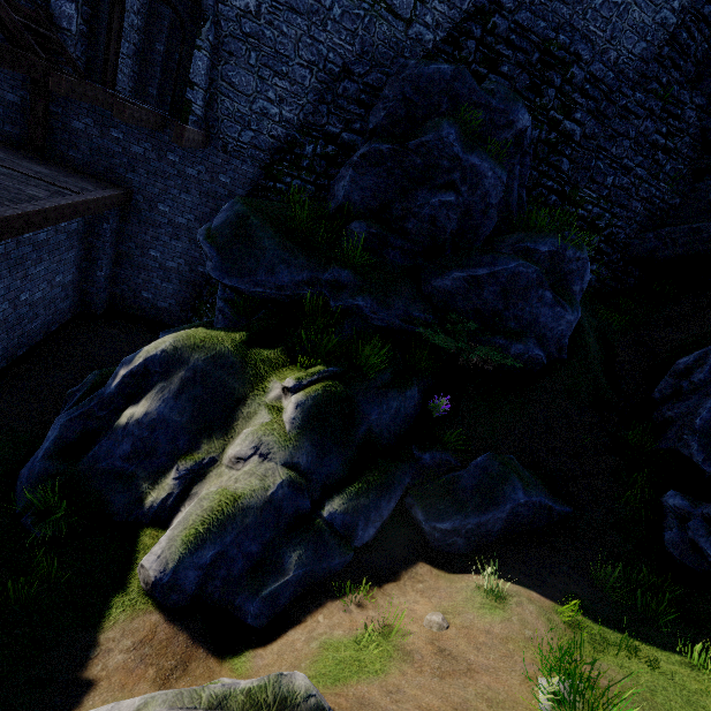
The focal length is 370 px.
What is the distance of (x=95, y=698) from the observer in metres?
4.08

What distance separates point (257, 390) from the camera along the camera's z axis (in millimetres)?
6835

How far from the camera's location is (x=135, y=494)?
19.9 feet

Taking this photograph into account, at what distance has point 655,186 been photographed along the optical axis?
13292 mm

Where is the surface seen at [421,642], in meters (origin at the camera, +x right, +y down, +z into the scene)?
(0.90, 3.93, 5.03)

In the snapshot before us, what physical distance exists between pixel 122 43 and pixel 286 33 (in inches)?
260

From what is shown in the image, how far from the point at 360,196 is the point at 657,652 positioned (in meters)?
10.4

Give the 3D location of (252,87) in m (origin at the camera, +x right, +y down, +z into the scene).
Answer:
(-2.94, -7.71, 10.62)

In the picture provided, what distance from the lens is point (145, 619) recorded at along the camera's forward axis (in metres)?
5.00

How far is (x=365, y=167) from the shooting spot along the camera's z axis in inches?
365

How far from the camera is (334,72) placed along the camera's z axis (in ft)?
35.4

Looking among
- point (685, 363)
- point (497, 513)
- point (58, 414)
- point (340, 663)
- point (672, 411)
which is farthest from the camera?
point (685, 363)

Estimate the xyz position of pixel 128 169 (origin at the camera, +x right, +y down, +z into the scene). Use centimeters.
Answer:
(-671, -549, 1093)

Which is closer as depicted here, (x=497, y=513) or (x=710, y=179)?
(x=497, y=513)

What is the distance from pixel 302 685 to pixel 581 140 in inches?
618

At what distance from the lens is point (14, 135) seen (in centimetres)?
1013

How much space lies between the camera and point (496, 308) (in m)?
9.17

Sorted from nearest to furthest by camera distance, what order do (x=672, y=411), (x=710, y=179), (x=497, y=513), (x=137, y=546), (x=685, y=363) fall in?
(x=137, y=546), (x=497, y=513), (x=672, y=411), (x=685, y=363), (x=710, y=179)

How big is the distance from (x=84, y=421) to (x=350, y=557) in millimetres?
5123

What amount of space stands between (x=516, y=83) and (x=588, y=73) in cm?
244

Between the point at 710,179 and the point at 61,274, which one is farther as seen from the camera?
the point at 710,179

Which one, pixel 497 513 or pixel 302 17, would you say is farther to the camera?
pixel 302 17

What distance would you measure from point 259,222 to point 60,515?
6640 mm
